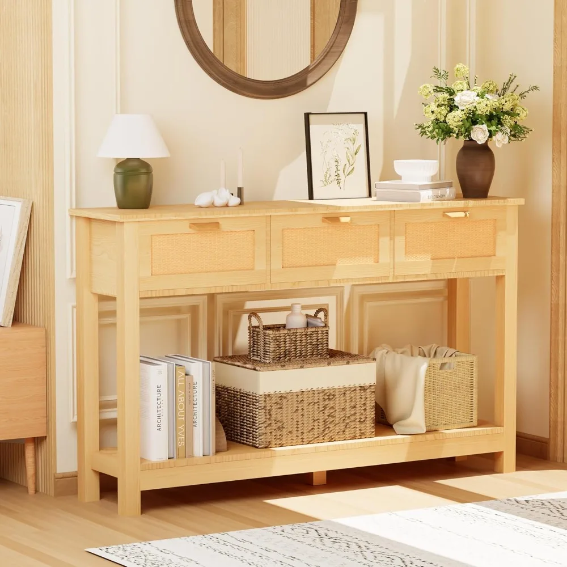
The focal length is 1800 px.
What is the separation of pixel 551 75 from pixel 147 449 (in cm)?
227

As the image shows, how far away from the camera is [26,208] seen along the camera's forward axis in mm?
6073

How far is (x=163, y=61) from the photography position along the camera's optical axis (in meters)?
6.28

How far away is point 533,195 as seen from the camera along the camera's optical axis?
23.2ft

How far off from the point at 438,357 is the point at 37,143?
5.70ft

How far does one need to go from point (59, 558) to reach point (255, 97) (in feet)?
7.16

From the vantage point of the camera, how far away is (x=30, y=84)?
6044mm

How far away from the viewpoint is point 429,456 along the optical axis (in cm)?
642

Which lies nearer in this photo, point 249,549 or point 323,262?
point 249,549

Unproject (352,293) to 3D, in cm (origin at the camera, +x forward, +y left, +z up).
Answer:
(692, -27, -4)

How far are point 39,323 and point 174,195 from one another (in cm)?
68

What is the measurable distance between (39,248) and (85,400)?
21.3 inches

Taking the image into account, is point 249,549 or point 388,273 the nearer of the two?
point 249,549

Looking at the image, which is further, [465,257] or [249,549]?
[465,257]

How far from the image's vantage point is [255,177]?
6620mm

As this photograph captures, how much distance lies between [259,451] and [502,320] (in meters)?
1.17

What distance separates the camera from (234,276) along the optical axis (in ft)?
19.0

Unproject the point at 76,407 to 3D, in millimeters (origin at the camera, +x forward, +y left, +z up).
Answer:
(6139, 708, -423)

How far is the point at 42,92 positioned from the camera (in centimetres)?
598

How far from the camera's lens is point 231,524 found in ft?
18.2

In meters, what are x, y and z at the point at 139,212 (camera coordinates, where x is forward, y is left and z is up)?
(5.62, 0.45, 0.22)
